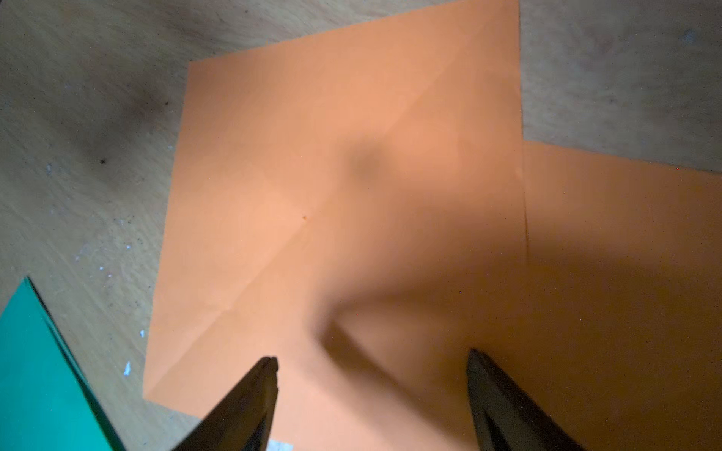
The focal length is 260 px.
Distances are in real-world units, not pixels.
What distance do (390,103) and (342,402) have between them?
12.6 cm

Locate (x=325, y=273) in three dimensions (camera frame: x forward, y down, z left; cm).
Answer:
(11.9, 2.1, 1.6)

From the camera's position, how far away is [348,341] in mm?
112

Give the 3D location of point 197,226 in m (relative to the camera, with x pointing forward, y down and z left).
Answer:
(0.146, 0.001, 0.092)

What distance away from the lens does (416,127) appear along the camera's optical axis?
0.114 meters

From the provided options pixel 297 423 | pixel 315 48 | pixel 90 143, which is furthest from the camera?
pixel 90 143

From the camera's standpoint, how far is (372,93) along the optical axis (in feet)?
0.402

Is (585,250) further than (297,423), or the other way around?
(297,423)

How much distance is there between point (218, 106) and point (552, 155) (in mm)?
173

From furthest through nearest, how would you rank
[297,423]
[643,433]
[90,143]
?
1. [90,143]
2. [297,423]
3. [643,433]

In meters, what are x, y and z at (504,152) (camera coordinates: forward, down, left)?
(0.102, -0.028, -0.059)

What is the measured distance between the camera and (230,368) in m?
0.128

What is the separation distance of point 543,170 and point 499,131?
2.2 centimetres

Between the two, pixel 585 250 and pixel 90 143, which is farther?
pixel 90 143

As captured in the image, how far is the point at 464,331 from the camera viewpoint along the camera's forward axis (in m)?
0.099

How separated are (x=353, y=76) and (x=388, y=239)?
78 mm

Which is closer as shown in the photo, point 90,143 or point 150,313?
point 150,313

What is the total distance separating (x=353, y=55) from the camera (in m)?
0.129

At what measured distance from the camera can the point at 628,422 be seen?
81 millimetres

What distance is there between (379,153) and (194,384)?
14.4 centimetres

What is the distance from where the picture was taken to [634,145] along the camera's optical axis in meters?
0.090

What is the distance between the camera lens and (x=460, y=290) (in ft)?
0.332

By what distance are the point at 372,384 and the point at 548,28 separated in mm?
157
